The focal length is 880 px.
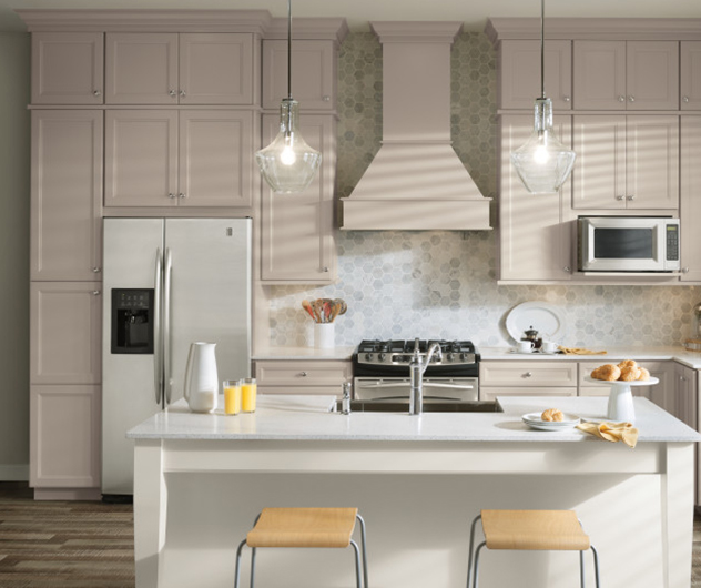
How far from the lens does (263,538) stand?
264 cm

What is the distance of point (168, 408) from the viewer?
3.40m

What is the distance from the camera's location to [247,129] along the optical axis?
5.05 m

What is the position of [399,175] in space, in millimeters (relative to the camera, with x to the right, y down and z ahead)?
(293, -702, 5200)

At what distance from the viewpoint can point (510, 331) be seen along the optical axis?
5.53 m

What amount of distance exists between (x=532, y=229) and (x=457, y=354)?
2.93ft

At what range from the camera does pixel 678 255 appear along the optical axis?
16.6ft

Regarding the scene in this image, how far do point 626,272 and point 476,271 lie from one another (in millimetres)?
937

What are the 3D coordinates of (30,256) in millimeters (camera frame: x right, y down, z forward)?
(-1891, -220, 5198)

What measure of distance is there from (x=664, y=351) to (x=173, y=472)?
3.37 metres

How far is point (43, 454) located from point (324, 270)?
1.94m

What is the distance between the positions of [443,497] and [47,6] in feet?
11.7

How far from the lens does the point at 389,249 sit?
221 inches

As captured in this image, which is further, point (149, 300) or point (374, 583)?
point (149, 300)

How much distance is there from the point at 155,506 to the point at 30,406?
245 cm

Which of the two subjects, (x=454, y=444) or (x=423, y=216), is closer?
(x=454, y=444)

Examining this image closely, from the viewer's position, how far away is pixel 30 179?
17.8ft

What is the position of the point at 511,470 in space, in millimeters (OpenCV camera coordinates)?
(534, 585, 2903)

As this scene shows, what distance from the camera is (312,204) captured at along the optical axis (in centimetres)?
519

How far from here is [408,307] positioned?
5.59 meters

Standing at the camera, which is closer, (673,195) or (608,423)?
(608,423)
